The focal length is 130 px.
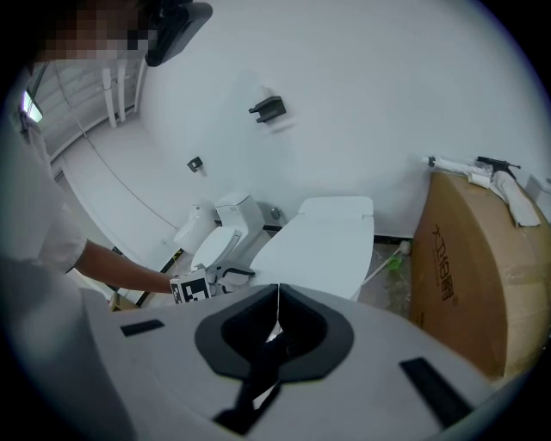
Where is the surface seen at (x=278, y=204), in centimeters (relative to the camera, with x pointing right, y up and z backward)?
(0.5, 15.4, -115.5)

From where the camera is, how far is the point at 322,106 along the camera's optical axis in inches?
19.41

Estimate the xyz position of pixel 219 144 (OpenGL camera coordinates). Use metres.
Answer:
(-0.507, 0.669, -0.971)

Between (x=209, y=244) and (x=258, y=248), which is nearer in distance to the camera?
(x=209, y=244)

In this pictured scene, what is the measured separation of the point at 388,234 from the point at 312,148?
32.04 inches

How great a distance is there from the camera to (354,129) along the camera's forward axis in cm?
50.2

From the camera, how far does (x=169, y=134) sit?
1164 millimetres

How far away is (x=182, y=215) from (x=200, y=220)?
885mm

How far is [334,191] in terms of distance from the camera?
0.80 metres

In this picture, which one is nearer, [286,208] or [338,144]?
[338,144]

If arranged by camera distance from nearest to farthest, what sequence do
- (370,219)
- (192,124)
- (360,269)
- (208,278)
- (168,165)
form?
(208,278), (360,269), (370,219), (192,124), (168,165)

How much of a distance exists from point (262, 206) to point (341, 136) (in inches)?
36.22

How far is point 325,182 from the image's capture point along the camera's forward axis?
79.2 centimetres

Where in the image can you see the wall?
[362, 95]

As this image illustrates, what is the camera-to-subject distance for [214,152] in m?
1.06

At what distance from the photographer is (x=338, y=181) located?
2.424 feet

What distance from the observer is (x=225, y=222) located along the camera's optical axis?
118.0cm

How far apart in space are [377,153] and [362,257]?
52.4cm
